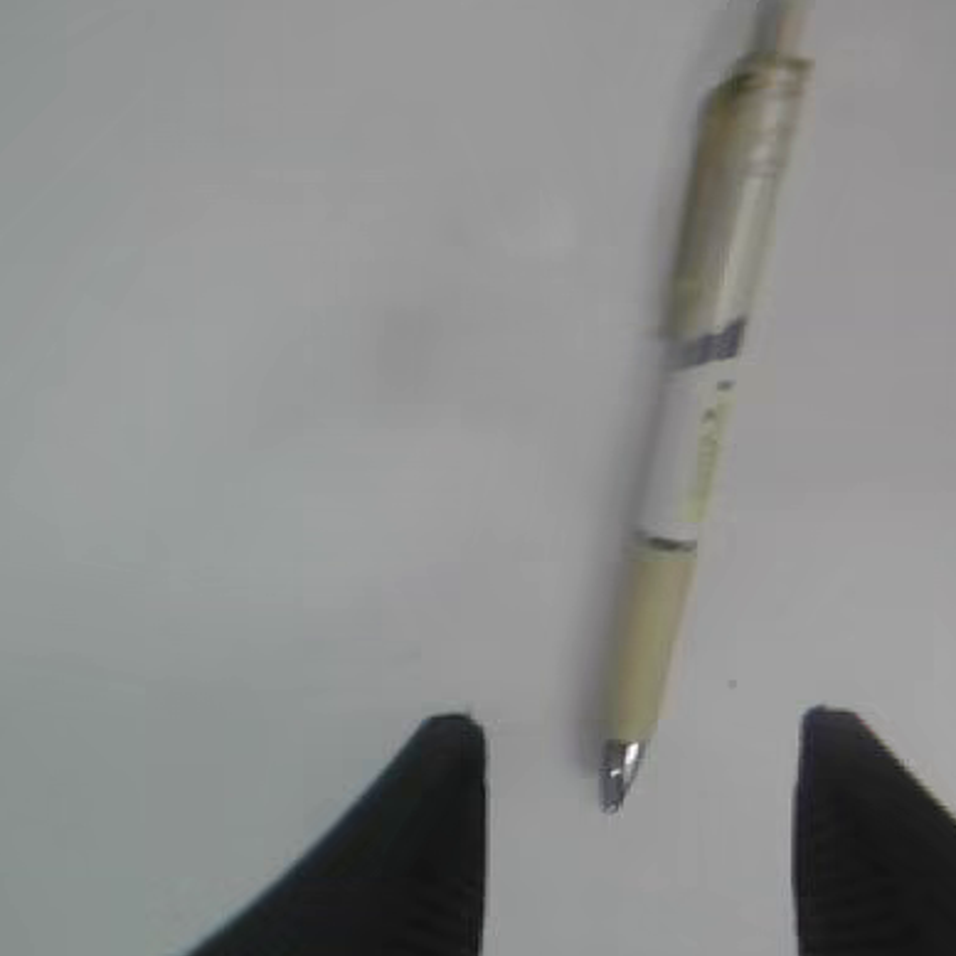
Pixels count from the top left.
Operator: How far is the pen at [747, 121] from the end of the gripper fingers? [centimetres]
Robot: 12.4 cm
